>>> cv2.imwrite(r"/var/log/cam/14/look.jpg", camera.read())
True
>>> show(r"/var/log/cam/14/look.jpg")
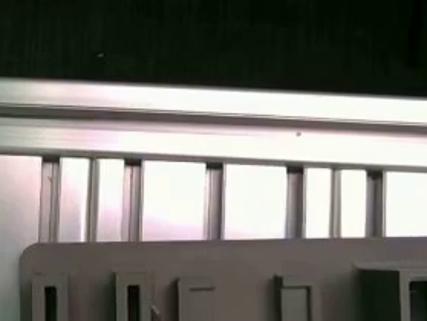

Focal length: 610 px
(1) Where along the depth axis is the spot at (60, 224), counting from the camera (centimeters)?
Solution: 28.0cm
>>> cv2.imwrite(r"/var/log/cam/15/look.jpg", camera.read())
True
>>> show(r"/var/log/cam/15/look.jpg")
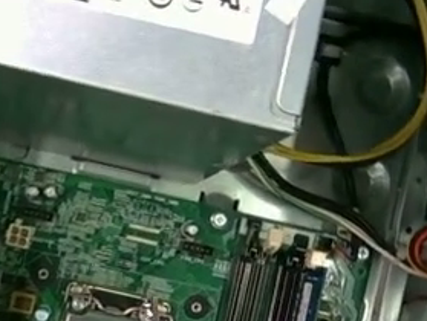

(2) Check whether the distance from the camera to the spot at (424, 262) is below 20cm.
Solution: no
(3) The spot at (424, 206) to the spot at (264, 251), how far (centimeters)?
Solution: 9.0cm
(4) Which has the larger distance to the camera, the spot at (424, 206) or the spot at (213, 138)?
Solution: the spot at (424, 206)
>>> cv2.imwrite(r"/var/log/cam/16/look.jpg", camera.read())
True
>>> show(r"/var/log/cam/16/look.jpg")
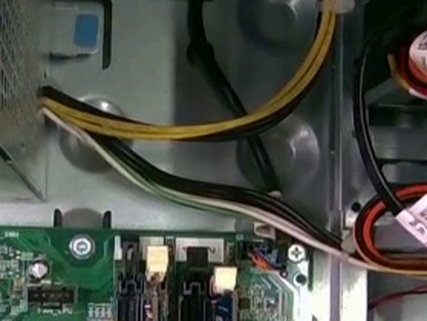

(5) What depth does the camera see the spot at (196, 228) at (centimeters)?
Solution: 21.2cm
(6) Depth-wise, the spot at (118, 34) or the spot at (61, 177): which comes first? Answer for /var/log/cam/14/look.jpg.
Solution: the spot at (61, 177)
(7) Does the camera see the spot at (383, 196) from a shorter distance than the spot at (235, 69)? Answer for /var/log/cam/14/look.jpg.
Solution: yes
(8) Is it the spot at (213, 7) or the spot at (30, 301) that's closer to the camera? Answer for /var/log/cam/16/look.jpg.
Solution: the spot at (30, 301)
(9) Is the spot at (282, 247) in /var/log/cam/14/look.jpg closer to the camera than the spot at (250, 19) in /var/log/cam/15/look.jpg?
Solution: no
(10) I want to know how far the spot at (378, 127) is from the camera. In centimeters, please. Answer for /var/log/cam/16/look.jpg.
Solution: 23.1cm
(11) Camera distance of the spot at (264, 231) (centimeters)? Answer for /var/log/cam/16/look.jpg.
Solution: 20.9cm
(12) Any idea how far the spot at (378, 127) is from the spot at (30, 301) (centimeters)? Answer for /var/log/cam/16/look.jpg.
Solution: 13.8cm
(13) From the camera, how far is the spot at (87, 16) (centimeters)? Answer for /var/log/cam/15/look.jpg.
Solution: 15.2cm
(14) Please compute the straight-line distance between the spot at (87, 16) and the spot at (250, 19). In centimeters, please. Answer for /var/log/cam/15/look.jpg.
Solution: 4.1cm
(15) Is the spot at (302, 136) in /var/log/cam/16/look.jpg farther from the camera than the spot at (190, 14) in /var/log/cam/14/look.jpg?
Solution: no
